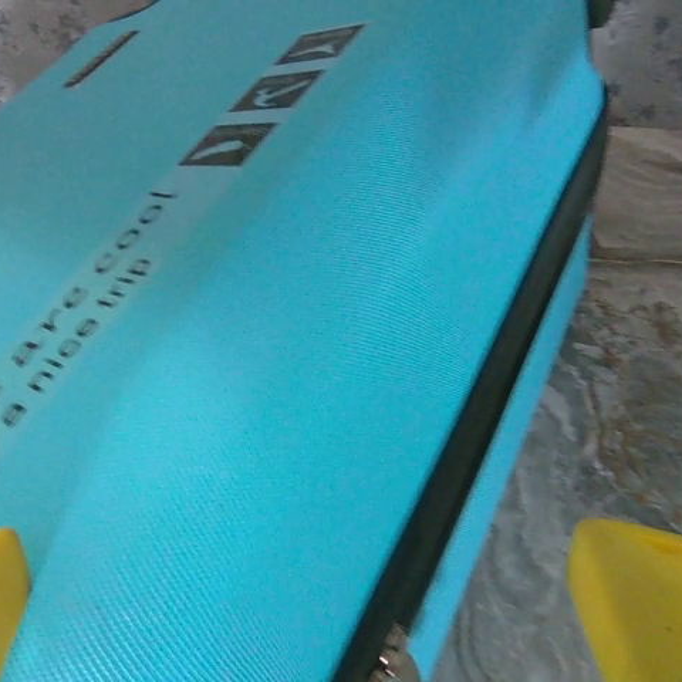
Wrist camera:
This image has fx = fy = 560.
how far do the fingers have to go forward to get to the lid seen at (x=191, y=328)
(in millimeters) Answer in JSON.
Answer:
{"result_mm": 41}
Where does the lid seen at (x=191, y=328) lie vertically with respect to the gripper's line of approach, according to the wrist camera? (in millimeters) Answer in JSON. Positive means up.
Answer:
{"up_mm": 23}
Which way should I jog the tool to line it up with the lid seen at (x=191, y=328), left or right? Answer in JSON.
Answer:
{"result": "left"}
